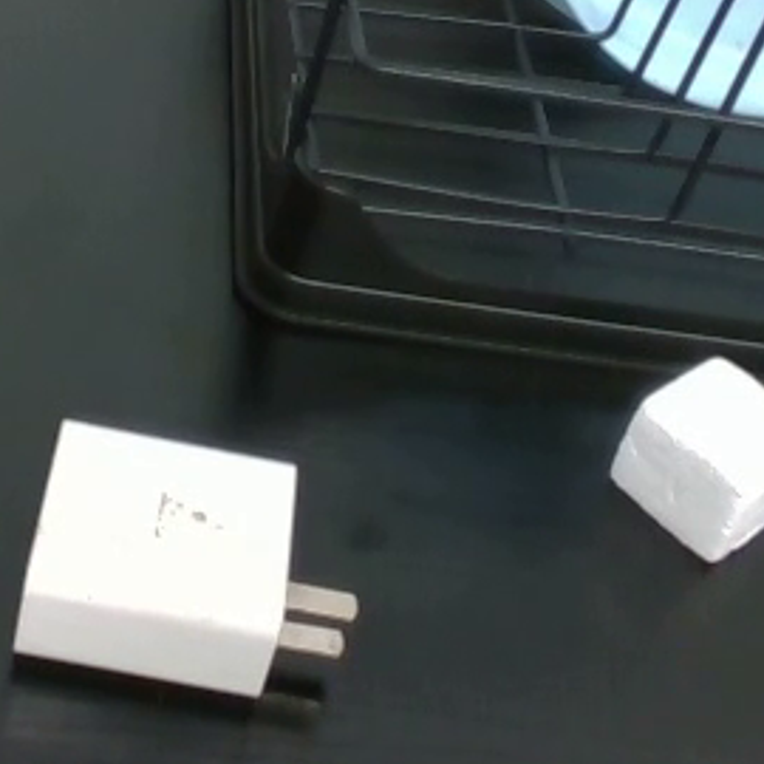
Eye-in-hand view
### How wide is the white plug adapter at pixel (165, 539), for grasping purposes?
Roughly 0.049 meters.

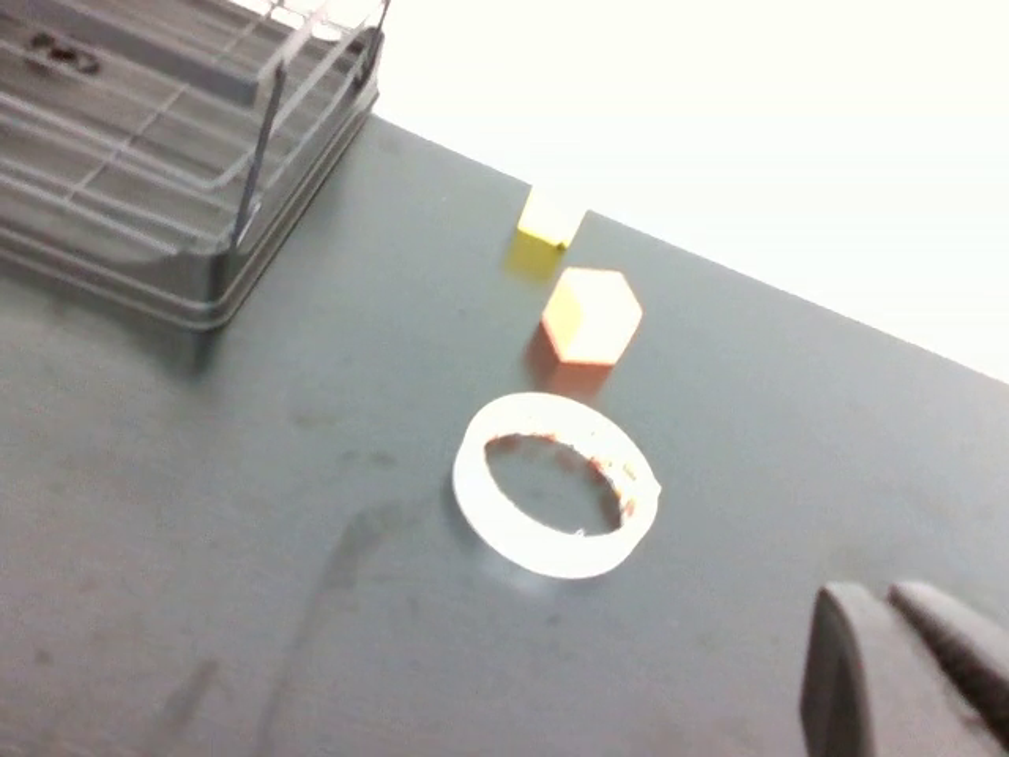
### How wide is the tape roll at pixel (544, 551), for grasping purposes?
Roughly 0.093 meters.

